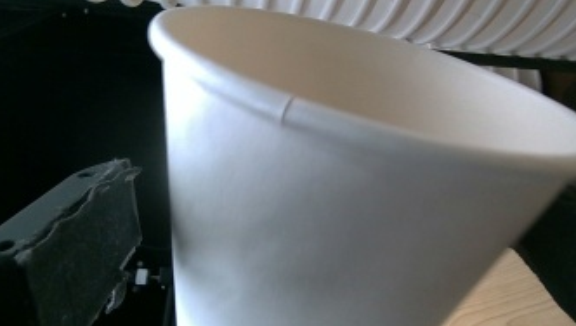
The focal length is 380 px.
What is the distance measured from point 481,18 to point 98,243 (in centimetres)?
17.4

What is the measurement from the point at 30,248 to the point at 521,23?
19.9 cm

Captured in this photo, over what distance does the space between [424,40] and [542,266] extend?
0.13 meters

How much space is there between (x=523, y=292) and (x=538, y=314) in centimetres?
1.8

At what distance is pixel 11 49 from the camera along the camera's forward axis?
4.276ft

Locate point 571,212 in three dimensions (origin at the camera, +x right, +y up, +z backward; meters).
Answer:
(0.053, -0.009, -0.070)

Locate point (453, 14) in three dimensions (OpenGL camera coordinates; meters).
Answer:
(0.073, 0.065, -0.162)

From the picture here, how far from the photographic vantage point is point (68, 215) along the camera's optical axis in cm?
6.2

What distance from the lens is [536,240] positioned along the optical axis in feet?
0.25

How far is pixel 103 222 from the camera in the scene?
0.07 metres

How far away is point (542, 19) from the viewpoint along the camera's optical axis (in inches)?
6.53

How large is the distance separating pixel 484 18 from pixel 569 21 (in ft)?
0.13

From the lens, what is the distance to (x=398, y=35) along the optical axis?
0.585 ft

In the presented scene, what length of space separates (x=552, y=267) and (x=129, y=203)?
0.09 m

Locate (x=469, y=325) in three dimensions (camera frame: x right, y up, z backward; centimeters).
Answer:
(15.8, -14.2, -33.1)

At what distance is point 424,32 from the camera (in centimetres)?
17.7

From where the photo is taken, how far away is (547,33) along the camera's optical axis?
0.17 metres

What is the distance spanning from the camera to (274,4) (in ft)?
0.53
